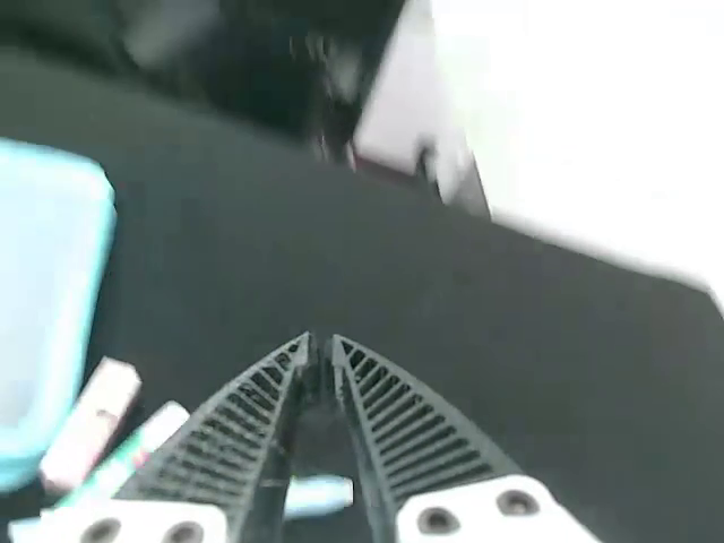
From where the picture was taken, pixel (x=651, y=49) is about 1.022 metres away.
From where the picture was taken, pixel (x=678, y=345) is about 0.467 metres away.
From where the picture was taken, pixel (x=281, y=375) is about 0.111 metres away.
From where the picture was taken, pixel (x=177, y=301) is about 0.310 metres away.
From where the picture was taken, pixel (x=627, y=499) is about 0.329 metres away.
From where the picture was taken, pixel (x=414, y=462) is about 0.085 metres away.
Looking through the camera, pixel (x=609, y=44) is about 1.088 metres away.
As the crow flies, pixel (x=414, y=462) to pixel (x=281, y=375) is 0.037 metres.
